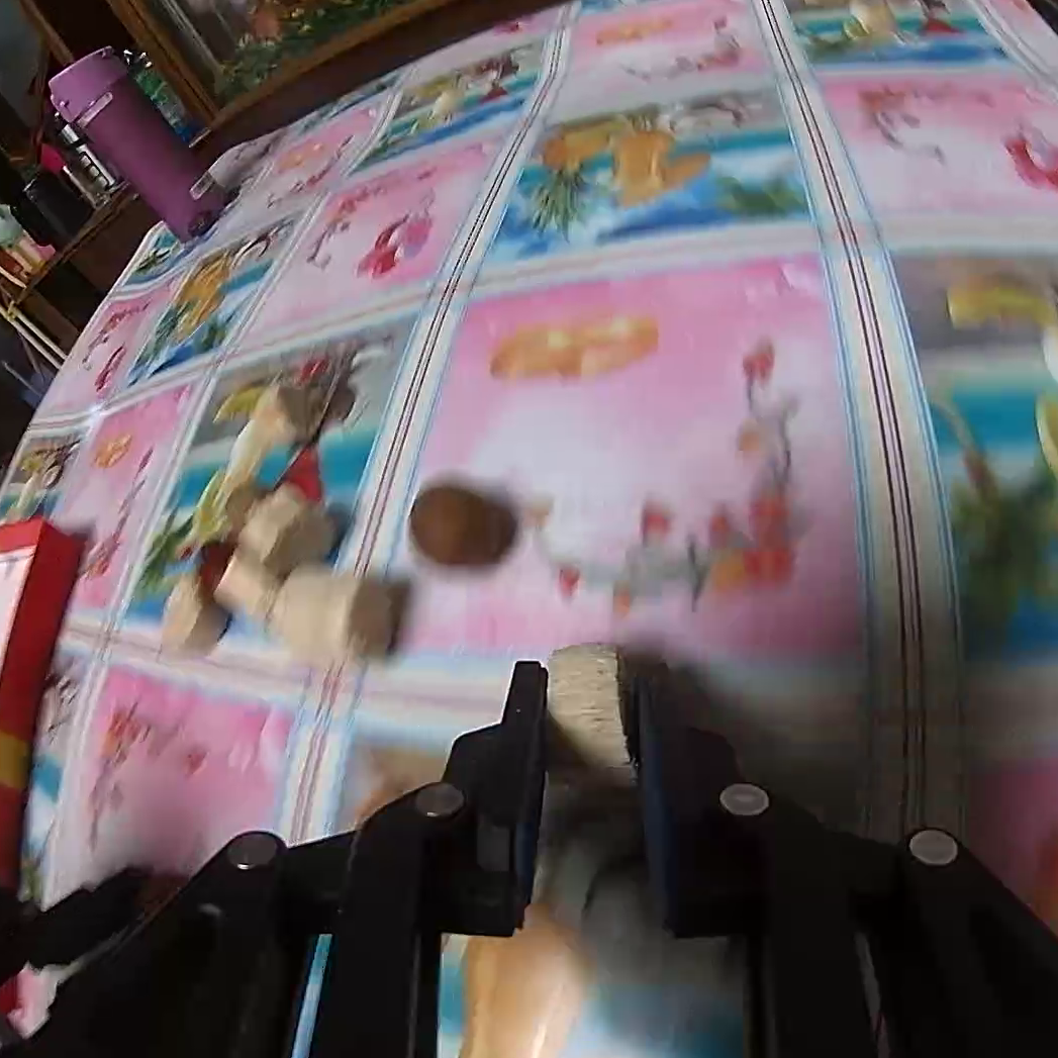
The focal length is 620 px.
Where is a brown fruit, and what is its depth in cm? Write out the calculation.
Pixel: (459, 526)
Edges: (411, 508), (509, 550)
Apparent span = sqrt((509 - 411)**2 + (550 - 508)**2) = 107 px
Actual span ~ 2.7 cm
Depth = focal length * actual span / apparent span = 620 * 2.7 / 107 = 15.6 cm
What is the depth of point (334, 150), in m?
0.39
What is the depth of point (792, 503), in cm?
13.8
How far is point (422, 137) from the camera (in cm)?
32.7
